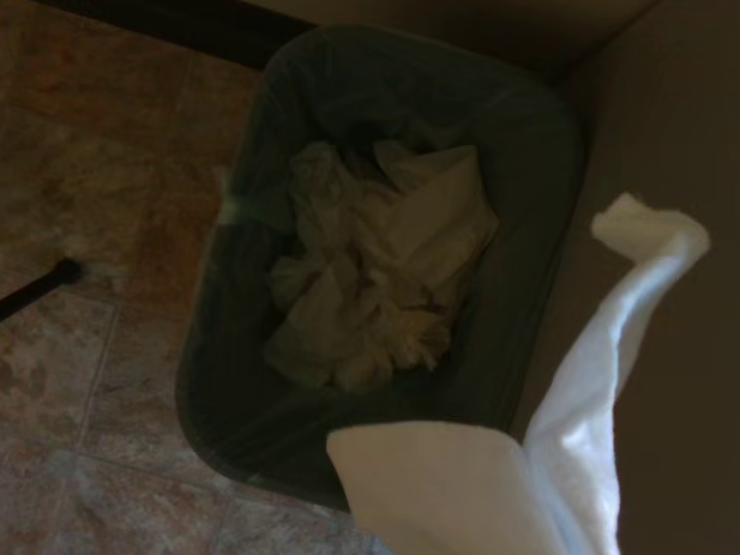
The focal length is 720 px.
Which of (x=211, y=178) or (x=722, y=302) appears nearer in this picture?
(x=722, y=302)

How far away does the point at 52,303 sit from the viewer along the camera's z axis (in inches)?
36.86

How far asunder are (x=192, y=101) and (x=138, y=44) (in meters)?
0.09

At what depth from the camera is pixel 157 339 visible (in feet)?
3.08

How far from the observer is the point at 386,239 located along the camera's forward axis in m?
0.74

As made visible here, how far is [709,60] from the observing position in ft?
1.35

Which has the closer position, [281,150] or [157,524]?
[281,150]

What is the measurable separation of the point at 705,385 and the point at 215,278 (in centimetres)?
36.1

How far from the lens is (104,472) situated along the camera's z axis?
94.4 cm

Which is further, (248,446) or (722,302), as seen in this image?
(248,446)

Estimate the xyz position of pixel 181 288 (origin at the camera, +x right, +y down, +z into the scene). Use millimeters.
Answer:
(-243, 14, 934)

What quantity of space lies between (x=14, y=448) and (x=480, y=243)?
65.6cm

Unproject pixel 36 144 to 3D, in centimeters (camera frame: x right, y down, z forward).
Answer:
(-41.8, -16.7, 92.0)

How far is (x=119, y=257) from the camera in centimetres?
93.0

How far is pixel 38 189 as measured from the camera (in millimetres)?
922

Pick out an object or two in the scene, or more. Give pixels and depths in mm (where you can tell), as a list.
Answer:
- held tissue (565, 446)
- bin (239, 400): 624 mm
- tiled floor (61, 172): 921 mm

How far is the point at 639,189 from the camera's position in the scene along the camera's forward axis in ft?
1.49

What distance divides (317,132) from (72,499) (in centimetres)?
60.2
